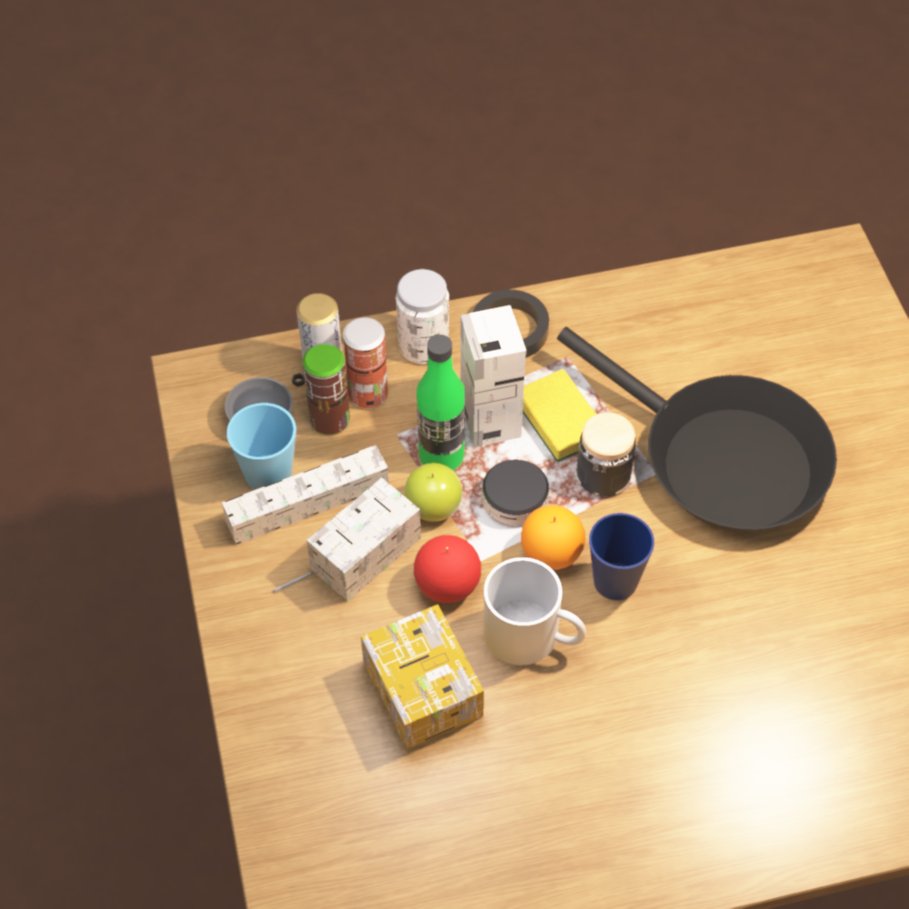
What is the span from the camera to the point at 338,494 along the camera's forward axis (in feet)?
6.942

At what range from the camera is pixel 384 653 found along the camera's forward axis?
1.944m

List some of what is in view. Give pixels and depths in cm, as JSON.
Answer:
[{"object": "can", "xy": [514, 491], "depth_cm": 210.8}, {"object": "jar", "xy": [605, 454], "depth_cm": 206.7}]

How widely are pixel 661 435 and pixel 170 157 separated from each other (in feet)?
6.066

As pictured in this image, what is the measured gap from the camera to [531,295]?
90.74 inches

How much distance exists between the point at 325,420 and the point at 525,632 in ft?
1.383

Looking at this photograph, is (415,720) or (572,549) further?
(572,549)

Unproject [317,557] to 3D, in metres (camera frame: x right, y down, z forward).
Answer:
(-0.167, 0.126, 2.038)

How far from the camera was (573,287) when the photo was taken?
2344 millimetres

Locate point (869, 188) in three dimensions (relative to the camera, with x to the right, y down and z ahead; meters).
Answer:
(0.895, -0.573, 3.603)

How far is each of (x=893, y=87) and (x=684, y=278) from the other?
1679mm

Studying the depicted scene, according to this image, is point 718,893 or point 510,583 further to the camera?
point 510,583

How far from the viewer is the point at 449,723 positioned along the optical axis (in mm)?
1942

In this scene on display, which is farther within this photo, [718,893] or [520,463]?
[520,463]

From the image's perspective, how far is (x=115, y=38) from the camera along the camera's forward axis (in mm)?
3881

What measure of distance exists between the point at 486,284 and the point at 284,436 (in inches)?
54.44

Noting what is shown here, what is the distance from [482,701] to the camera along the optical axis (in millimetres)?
1935

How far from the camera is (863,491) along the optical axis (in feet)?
7.050
